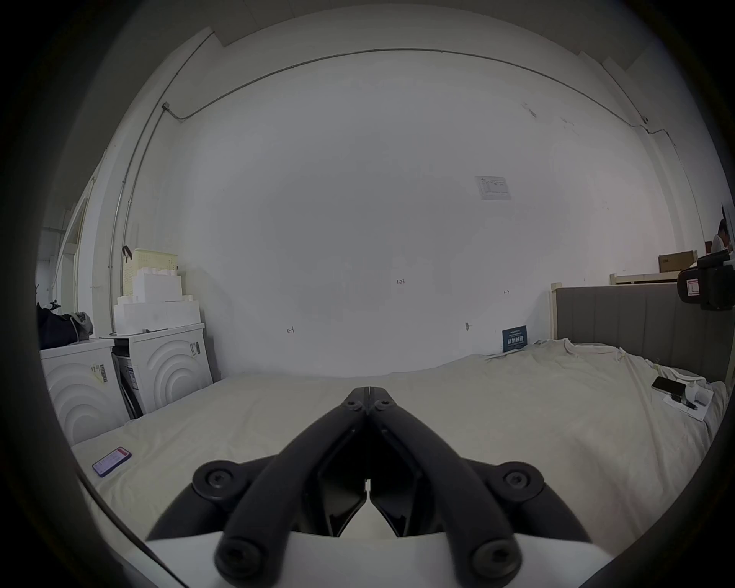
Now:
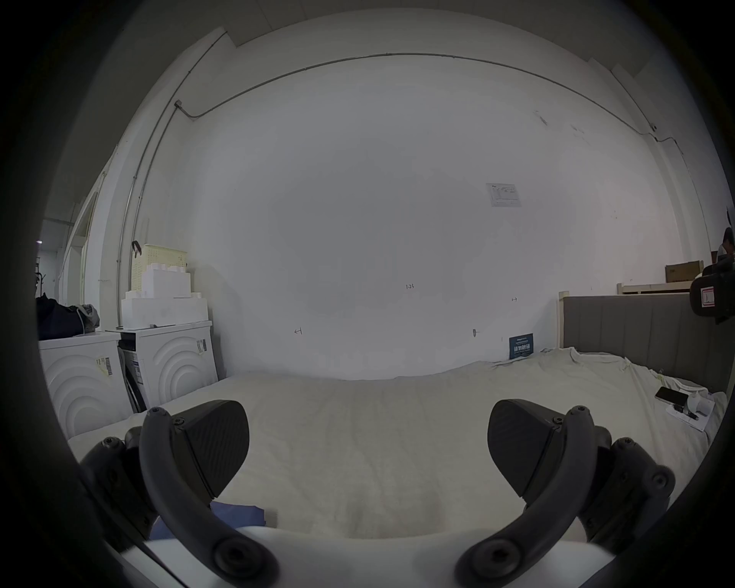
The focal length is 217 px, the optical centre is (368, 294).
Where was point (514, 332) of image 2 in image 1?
[507, 325]
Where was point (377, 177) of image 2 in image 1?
[365, 173]
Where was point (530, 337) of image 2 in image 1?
[523, 329]
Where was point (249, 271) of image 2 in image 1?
[240, 272]
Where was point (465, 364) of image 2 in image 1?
[458, 358]
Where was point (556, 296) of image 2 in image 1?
[548, 287]
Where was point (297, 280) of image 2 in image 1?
[287, 279]
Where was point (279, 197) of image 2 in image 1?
[267, 196]
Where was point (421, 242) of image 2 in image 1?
[410, 237]
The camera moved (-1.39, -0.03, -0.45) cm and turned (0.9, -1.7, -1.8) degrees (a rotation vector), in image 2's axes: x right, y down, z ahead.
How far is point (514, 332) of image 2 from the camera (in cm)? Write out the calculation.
Match in image 1: (507, 325)
Lens distortion: too large to triangulate
Depth ≈ 106.0 cm
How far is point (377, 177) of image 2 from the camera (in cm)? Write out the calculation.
Match in image 1: (365, 173)
Lens distortion: too large to triangulate
Depth ≈ 116.3 cm
